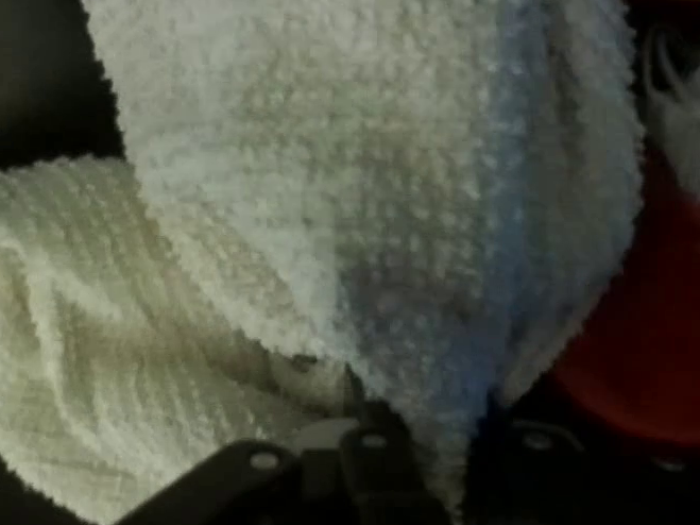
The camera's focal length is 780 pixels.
Operator: Is it pixel (160, 322) or the cream towel @ (331, 123) that's closer to the camera?
Robot: cream towel @ (331, 123)
Operator: Which is nearer to the camera, would you say: pixel (698, 265) or pixel (413, 497)?
Robot: pixel (413, 497)
Operator: Is the gap between the camera and pixel (406, 227) smaller than 0.3 metres? (yes/no)
Robot: Yes
Operator: Does pixel (448, 429) lie farther from the camera than pixel (220, 432)? (yes/no)
Robot: No
Operator: please estimate depth for pixel (314, 172)
Give it in m. Number only.
Robot: 0.144
Operator: What's the 3D distance the cream towel @ (331, 123) to pixel (698, 265) in m? Number only.
Robot: 0.090
